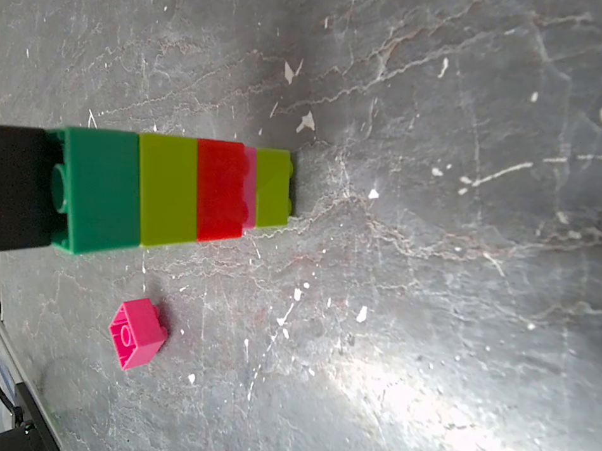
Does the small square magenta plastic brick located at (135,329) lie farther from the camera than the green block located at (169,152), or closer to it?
farther
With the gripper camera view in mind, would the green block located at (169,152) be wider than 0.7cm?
Yes
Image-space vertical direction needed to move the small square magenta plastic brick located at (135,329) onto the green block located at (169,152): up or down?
up
